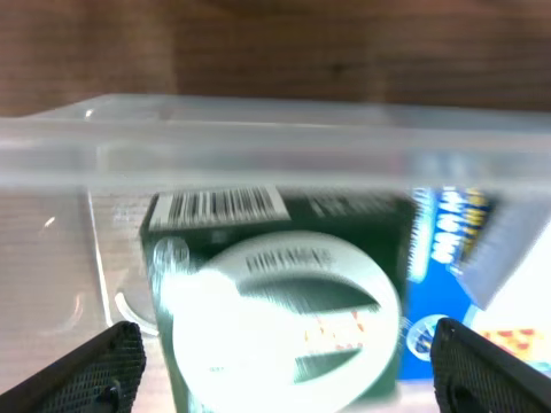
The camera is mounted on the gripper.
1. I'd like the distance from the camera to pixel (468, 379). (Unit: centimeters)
Around 7.6 centimeters.
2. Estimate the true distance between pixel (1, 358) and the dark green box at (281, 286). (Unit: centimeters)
Around 16.4 centimeters.
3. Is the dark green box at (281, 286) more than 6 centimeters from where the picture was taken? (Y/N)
Y.
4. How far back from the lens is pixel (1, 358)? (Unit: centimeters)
Around 17.2 centimeters.
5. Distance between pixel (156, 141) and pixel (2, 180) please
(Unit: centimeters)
Around 6.0 centimeters.
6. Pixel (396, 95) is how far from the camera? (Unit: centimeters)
Around 13.8 centimeters.
